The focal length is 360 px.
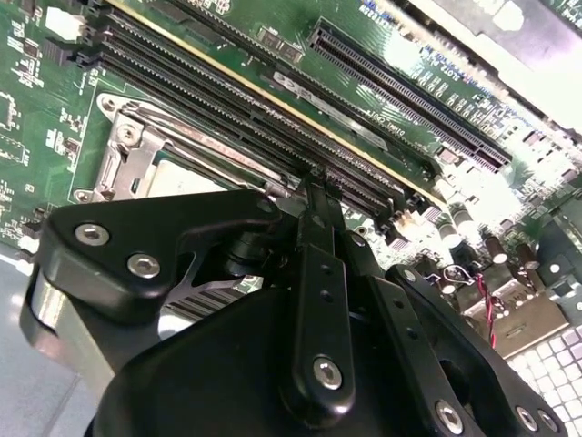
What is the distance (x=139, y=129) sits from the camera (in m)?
0.15

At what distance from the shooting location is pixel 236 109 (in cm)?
14.3

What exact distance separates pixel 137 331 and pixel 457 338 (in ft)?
0.26

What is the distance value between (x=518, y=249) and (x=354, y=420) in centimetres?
14.8

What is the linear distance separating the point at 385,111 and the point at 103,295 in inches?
4.64

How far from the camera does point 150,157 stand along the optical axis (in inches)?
6.07

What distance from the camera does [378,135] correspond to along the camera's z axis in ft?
0.45

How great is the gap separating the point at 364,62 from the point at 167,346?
106mm

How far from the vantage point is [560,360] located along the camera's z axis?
0.492 feet

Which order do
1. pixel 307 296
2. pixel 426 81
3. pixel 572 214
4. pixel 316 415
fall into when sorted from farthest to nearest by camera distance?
pixel 572 214, pixel 426 81, pixel 307 296, pixel 316 415

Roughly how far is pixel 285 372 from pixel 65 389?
0.550 ft

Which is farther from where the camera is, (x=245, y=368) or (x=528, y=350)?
(x=528, y=350)

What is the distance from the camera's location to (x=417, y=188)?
0.12 m

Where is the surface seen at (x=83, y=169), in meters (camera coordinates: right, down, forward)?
(-0.099, -0.022, 0.170)

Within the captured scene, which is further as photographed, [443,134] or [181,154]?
[181,154]

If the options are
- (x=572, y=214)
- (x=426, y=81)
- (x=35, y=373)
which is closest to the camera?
(x=426, y=81)

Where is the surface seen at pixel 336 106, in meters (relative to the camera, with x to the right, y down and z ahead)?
(0.018, -0.041, 0.134)

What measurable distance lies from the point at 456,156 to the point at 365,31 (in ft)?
0.21

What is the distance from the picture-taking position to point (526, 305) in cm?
17.2

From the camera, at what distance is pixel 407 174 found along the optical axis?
127mm

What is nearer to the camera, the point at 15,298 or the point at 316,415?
the point at 316,415

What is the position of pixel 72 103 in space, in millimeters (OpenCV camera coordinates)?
(-92, -48, 150)

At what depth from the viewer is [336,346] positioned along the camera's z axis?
0.230ft
